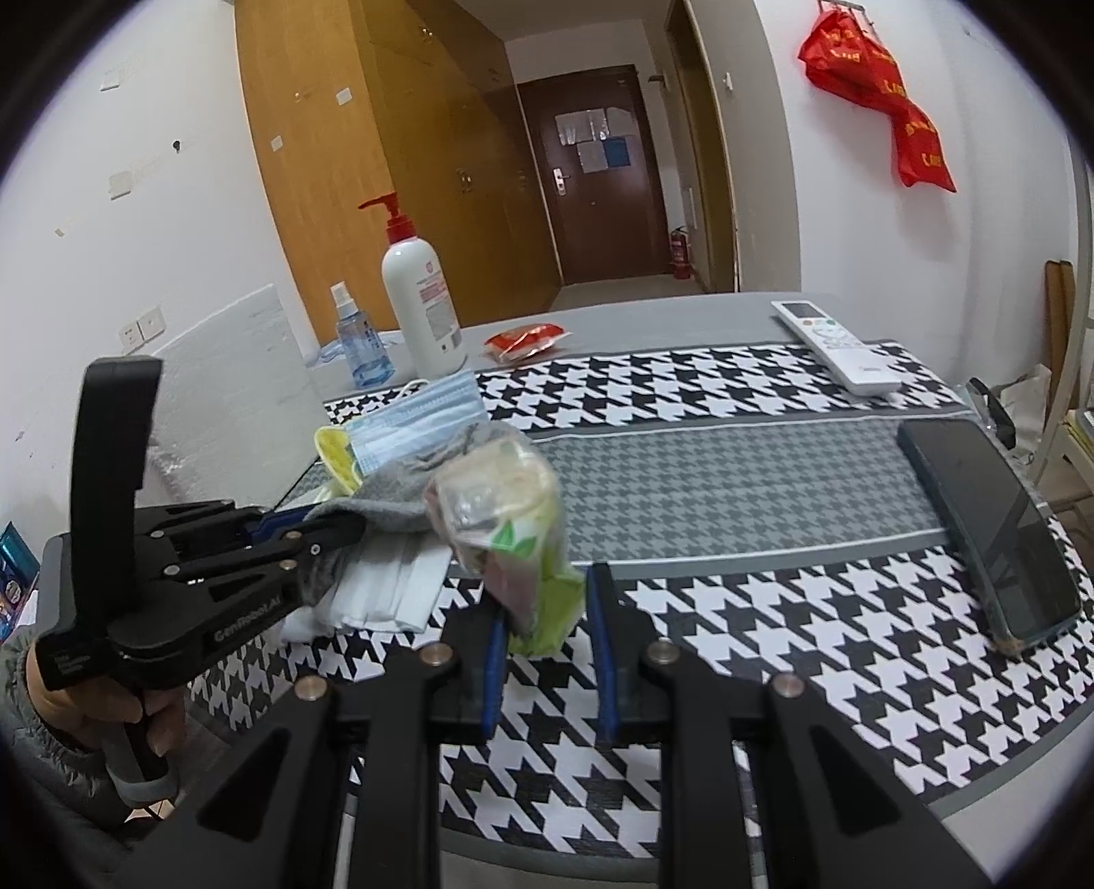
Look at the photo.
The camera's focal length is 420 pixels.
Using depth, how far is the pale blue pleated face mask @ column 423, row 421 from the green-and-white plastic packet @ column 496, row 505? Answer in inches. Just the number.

7.6

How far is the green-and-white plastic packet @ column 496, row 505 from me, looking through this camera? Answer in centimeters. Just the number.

8.2

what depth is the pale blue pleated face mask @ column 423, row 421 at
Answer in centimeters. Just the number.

25.8

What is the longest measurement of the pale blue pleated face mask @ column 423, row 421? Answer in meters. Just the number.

0.090

